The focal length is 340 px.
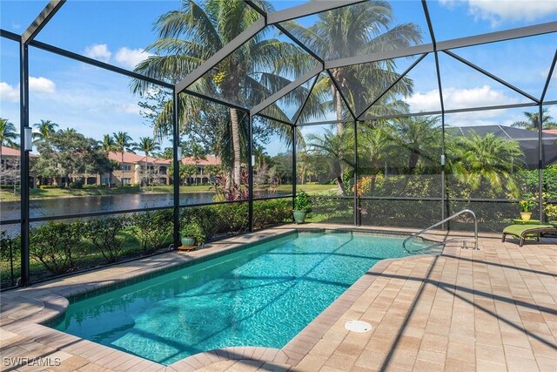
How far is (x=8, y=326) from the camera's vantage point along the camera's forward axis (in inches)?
134

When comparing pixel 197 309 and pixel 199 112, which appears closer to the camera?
pixel 197 309

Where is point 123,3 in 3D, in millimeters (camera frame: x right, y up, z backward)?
(-3526, 4148, -7707)

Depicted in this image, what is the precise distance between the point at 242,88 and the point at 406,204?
7206mm

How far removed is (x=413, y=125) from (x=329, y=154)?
10.4ft

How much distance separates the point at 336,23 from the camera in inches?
318

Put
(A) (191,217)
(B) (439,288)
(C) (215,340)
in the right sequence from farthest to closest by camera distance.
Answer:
(A) (191,217) → (B) (439,288) → (C) (215,340)

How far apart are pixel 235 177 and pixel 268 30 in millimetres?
4978

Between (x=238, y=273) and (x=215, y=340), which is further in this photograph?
(x=238, y=273)

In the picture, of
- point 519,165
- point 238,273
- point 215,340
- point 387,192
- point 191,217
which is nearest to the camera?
point 215,340

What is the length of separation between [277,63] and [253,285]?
29.9ft

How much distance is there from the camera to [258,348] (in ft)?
9.57

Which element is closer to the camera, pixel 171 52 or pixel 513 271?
pixel 513 271

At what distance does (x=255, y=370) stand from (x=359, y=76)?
28.0 ft

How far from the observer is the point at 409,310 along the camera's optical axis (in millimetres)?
3793

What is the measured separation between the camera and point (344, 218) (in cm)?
1166

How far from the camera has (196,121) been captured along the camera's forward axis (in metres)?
12.7

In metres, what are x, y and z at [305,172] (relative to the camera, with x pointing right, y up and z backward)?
(1.01, 0.50, -12.92)

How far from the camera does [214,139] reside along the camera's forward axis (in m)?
12.9

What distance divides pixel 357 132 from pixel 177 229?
7102mm

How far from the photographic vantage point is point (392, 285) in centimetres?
477

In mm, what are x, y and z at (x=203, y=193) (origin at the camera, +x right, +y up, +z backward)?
(-2373, -247, -10703)

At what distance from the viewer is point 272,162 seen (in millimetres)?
12898
